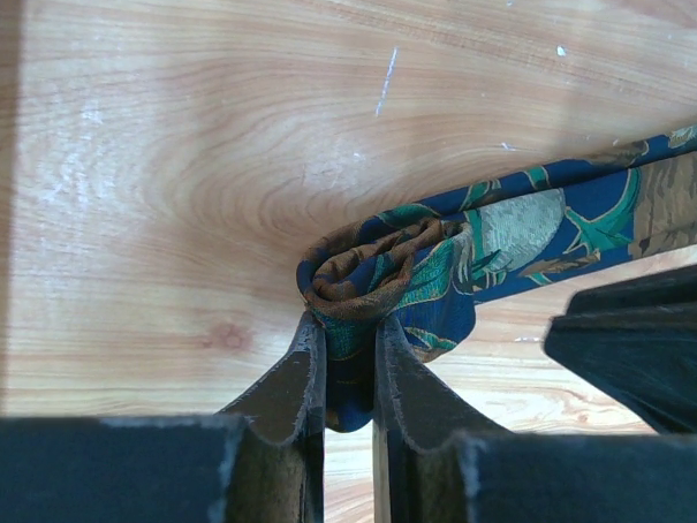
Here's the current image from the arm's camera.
Find the distance between the small roll @ column 368, row 273 and the camera. Answer in metres. A rough figure will do.
Answer: It's roughly 0.14 meters from the lens.
Is the gap between the camera and the point at column 497, row 171 smaller than 0.4 meters? (Y/N)
Answer: Y
Find the real distance, not the image one, between the point at column 7, row 110 and the point at column 202, row 113. Answer in metres. A rough figure will do.
Answer: I get 0.05 meters.
What distance separates the point at column 202, row 113 from the camera, in metres? A rough figure will do.
Answer: I'd say 0.16 meters.
If I'm looking through this camera, how far away is the point at column 68, row 285, in metres? A rough figure will do.
Answer: 0.16 meters from the camera.
Guess how far the point at column 55, row 181 is from the lens. Answer in metres. A rough figure will do.
Answer: Roughly 0.15 meters.
Where along the depth axis is the point at column 130, row 381, counting from the camera, in metres? A rough figure will do.
Answer: Somewhere near 0.17 meters.
Give the depth of the point at column 345, row 151 relative to the camera. Answer in metres. A rough figure will do.
Answer: About 0.17 meters.
